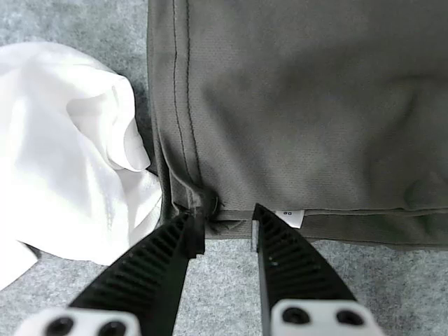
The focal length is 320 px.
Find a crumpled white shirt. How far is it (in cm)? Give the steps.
Pixel: (64, 155)
Edge pixels: (80, 52), (80, 260)
Apparent size = 260 − 52 = 208 px
True size ≈ 10.3 cm
Depth = focal length × true size ÷ apparent size = 320 × 10.3 ÷ 208 = 15.8 cm
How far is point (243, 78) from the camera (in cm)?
15.7
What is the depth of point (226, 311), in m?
0.210
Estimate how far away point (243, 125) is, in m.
0.163
